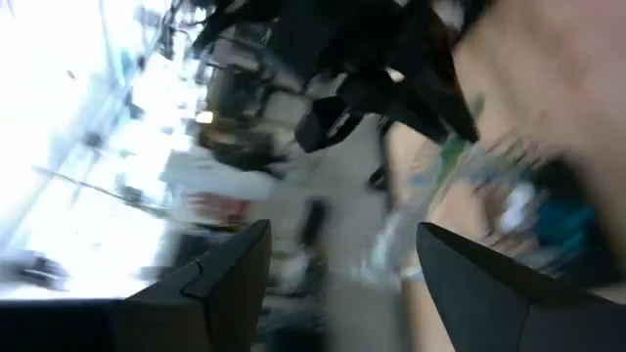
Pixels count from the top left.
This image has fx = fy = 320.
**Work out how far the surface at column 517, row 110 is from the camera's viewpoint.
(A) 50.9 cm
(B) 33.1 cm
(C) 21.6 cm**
(A) 50.9 cm

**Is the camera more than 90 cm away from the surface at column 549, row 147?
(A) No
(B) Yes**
(A) No

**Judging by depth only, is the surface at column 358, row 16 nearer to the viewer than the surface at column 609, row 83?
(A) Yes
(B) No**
(A) Yes

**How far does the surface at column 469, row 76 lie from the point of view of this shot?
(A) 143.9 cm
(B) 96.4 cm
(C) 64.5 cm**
(C) 64.5 cm

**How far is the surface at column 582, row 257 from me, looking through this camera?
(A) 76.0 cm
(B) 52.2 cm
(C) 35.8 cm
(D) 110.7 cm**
(C) 35.8 cm

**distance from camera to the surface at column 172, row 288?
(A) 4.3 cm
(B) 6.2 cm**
(B) 6.2 cm

